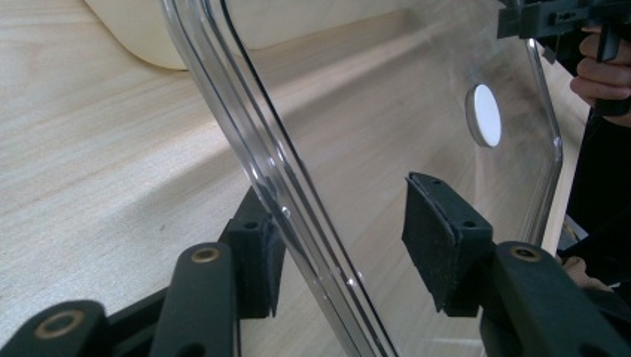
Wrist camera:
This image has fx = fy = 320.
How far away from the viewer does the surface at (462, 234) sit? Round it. ~0.07 m
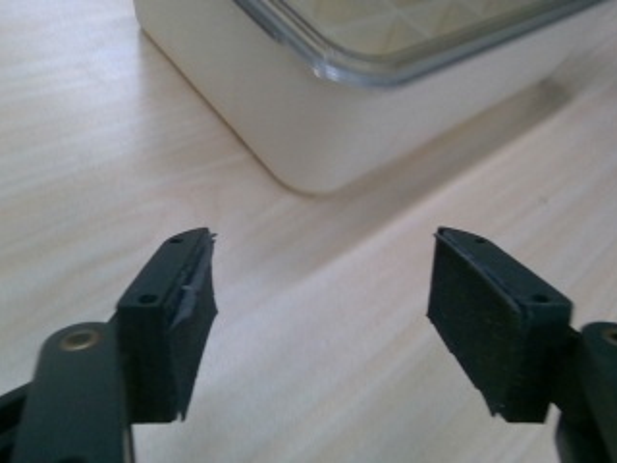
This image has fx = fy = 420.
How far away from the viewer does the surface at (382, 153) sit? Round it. ~0.22 m
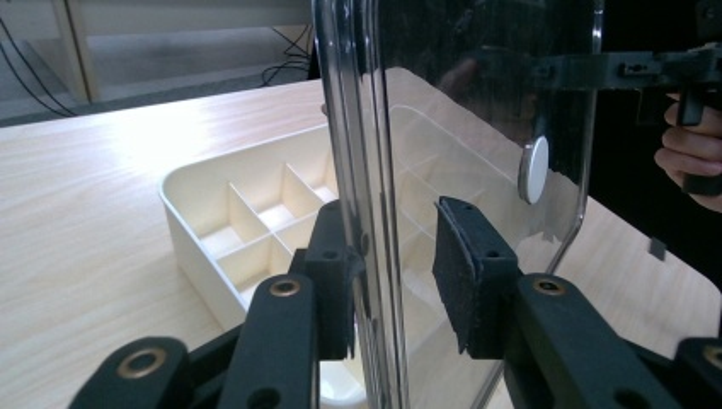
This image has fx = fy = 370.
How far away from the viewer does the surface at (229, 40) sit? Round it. ~1.90 m
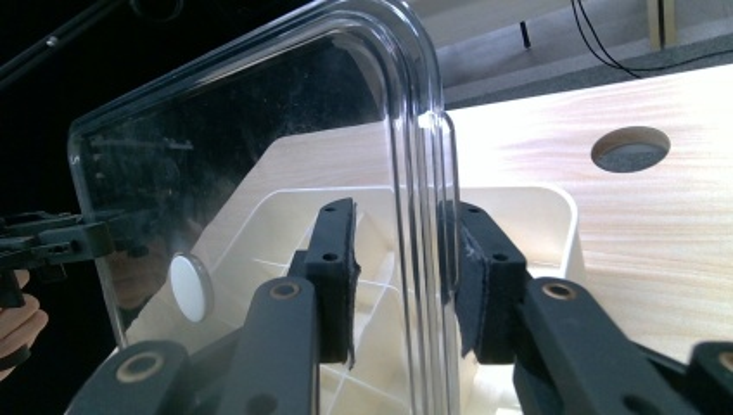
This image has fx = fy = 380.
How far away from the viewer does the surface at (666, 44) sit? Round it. ~1.17 m
